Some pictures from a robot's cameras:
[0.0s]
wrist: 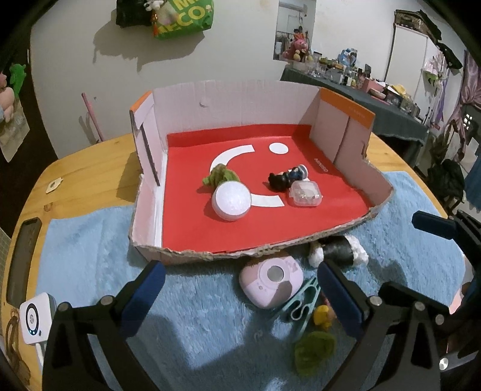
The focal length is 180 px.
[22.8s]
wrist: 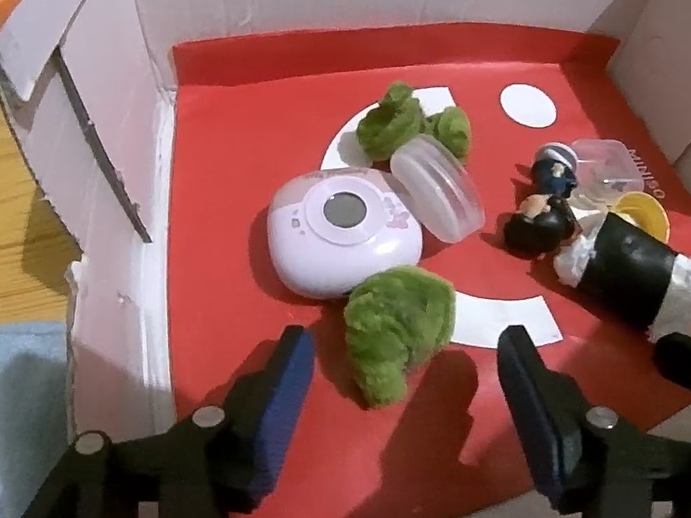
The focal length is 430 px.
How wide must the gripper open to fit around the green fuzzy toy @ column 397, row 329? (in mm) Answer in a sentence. The physical width of the green fuzzy toy @ column 397, row 329 comes out to 31mm.
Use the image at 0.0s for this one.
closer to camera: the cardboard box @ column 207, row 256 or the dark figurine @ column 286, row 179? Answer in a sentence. From the camera's viewpoint, the closer of the cardboard box @ column 207, row 256 and the dark figurine @ column 286, row 179 is the cardboard box.
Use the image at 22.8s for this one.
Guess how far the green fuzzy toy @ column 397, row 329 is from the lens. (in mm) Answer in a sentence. The camera sees the green fuzzy toy @ column 397, row 329 at a depth of 114mm.
